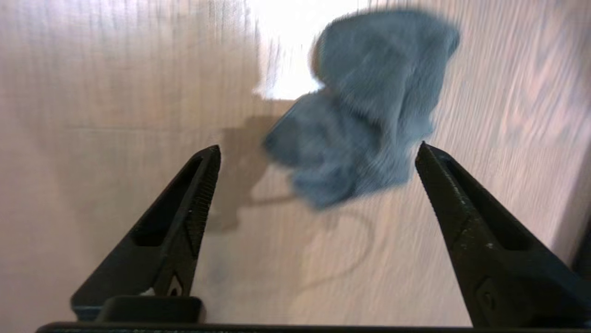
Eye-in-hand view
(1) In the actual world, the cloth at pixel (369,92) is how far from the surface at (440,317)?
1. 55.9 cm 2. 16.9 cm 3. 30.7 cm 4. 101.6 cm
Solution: 3. 30.7 cm
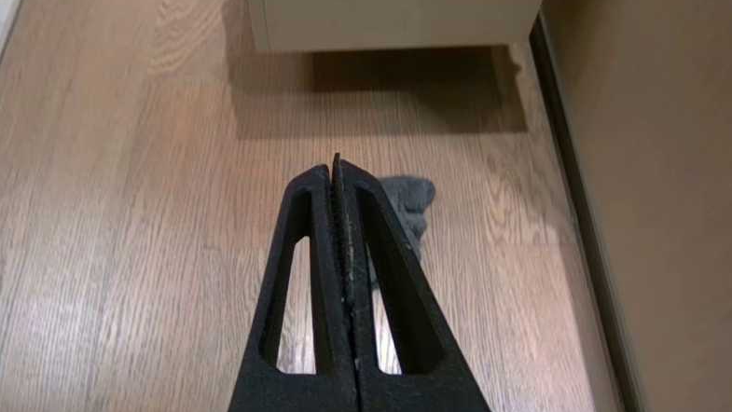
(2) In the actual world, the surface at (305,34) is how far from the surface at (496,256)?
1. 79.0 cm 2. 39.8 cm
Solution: 2. 39.8 cm
